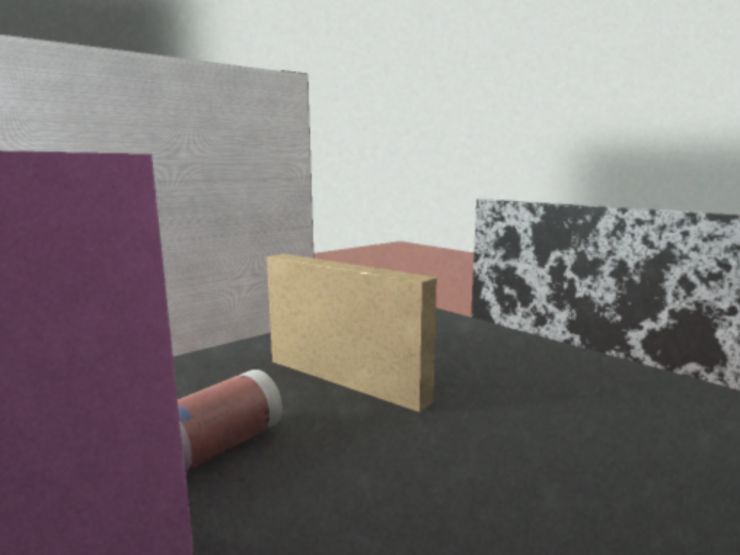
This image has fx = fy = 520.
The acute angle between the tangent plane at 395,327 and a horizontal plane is 90 deg.
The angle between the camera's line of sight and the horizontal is 13 deg.
